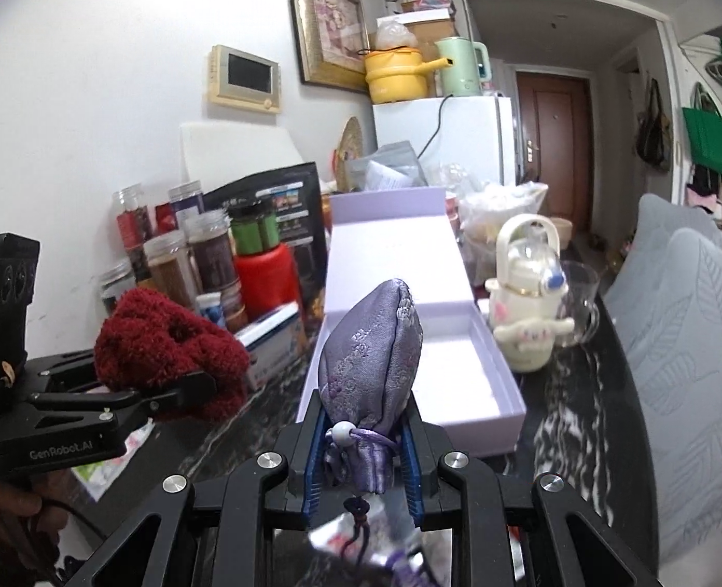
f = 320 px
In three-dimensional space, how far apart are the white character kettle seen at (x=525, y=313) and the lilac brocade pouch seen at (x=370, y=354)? 30.3 cm
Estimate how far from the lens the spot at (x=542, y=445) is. 27.3 cm
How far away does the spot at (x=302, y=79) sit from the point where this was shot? 81.0 cm
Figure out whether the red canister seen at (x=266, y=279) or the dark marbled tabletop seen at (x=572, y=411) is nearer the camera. the dark marbled tabletop
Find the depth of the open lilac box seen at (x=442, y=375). 40.0 cm
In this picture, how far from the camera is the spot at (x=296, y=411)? 37.5 cm
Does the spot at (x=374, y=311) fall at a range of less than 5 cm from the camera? no
